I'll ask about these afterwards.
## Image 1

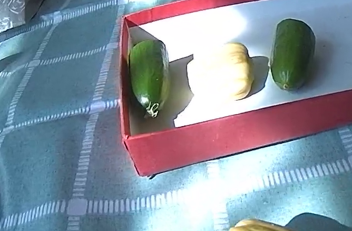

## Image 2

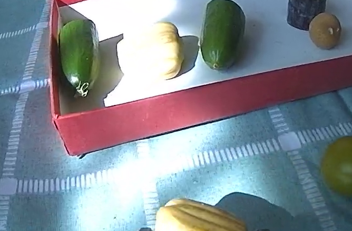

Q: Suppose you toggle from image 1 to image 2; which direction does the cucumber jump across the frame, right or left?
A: left
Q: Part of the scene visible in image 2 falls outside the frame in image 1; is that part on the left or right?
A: right
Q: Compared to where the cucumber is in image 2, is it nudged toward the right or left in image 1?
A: right
